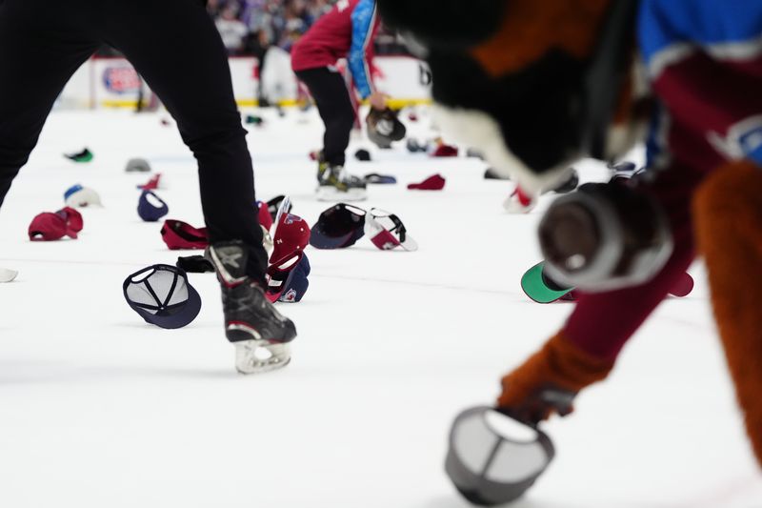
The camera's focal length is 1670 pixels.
(1) Tell me how long the hockey skate at <250, 314> is, end to end.
Solution: about 1.0 feet
(2) check: width of the navy blue baseball cap at <162, 295> < 1 foot? True or false?
Solution: true
(3) Please check if the hockey skate at <250, 314>'s width goes beyond 0.6 feet. True or false?
Solution: false
(4) From this vantage point, how far off is the maroon baseball cap at <290, 240>?
Solution: about 14.2 feet
